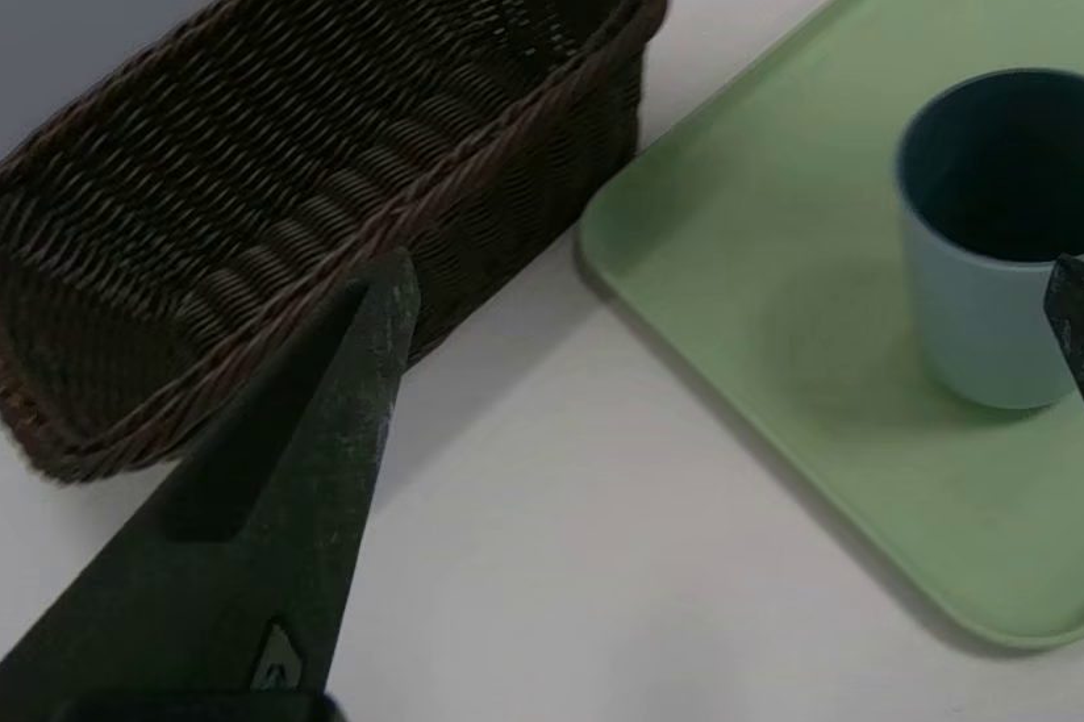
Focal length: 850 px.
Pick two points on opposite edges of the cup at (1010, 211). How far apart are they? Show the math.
Physical size ≈ 10.6 cm
Endpoints: (935, 372), (1075, 74)
Size in the image = √((1075 - 935)² + (372 - 74)²) = 329 px
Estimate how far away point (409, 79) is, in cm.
46.6
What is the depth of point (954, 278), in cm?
23.6
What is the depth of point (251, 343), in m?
0.29
